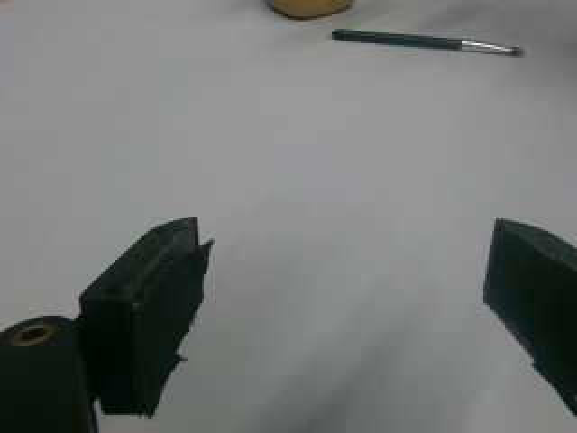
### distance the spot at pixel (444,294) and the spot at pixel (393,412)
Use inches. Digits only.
2.1

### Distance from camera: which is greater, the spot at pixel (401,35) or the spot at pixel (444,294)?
spot at pixel (401,35)

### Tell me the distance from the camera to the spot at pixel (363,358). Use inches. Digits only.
5.7

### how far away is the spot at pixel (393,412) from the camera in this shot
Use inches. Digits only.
5.3

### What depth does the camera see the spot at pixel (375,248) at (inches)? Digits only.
7.0

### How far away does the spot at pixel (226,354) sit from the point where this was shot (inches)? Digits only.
5.7

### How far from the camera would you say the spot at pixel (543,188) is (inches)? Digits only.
8.1

